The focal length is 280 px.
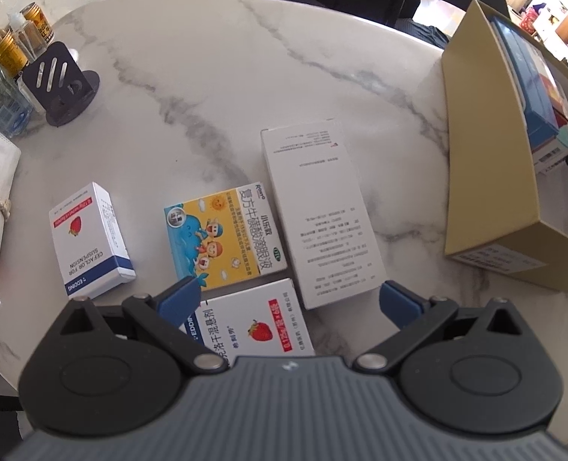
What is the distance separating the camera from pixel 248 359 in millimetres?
64

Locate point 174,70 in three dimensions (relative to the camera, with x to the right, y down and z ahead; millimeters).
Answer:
(-126, -179, 261)

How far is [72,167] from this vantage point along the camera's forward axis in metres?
0.227

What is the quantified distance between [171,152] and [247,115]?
0.080 m

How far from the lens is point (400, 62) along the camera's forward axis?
11.29 inches

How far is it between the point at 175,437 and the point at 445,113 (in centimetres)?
36.2

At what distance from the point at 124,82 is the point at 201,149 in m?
0.150

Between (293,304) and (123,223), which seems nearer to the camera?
(293,304)

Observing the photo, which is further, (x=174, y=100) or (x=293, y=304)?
(x=174, y=100)

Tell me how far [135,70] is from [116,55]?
0.194 feet

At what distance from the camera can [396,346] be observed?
68 mm

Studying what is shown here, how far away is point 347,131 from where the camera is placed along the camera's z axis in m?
0.254

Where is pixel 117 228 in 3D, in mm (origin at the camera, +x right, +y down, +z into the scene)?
(-144, 0, 212)

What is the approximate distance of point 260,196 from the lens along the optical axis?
0.208 metres

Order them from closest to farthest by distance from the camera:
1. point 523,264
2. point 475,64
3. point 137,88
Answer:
point 523,264
point 475,64
point 137,88

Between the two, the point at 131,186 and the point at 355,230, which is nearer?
the point at 355,230

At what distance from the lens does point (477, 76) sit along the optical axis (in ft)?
0.658

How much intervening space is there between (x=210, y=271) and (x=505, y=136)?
247mm

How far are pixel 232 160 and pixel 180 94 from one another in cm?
10.3

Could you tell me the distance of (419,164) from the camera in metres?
0.252

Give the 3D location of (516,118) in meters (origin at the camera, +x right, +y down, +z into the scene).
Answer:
(0.173, -0.081, 0.141)

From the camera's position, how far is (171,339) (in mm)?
71

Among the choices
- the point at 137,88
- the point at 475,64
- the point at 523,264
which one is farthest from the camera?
the point at 137,88
